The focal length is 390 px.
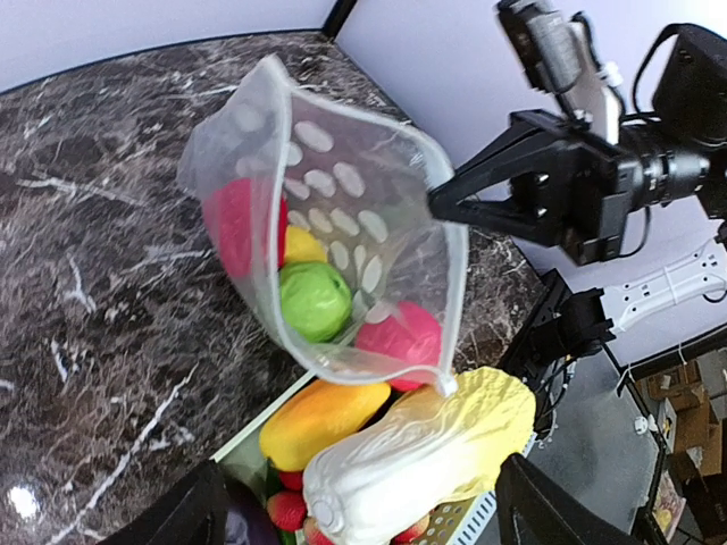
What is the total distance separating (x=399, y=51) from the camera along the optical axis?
2.367 feet

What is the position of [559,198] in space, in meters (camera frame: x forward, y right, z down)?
(0.194, 0.115, -0.042)

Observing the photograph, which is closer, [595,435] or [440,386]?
[440,386]

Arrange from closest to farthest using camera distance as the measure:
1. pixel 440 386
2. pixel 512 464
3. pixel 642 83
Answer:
pixel 512 464, pixel 440 386, pixel 642 83

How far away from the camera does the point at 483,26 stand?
0.590m

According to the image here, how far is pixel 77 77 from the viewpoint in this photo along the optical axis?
0.408 m

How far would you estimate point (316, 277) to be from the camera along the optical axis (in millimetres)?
324

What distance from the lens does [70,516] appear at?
0.226 meters

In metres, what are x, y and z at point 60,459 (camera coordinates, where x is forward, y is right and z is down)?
(0.244, -0.254, 0.160)

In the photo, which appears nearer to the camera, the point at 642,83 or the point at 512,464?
the point at 512,464

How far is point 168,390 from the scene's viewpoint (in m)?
0.322

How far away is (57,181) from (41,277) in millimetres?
120

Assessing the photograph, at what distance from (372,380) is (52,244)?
1.141 feet

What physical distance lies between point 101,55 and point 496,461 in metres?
0.720

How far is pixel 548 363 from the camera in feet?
1.805

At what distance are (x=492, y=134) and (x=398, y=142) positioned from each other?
565 millimetres

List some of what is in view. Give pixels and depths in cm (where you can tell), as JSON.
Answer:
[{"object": "green apple", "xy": [315, 300], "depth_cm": 32.0}, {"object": "lemon", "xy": [301, 243], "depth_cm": 36.4}, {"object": "red pepper", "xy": [233, 227]}, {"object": "pink fruit", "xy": [400, 332], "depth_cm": 28.6}]

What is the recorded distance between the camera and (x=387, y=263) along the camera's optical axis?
0.294 m
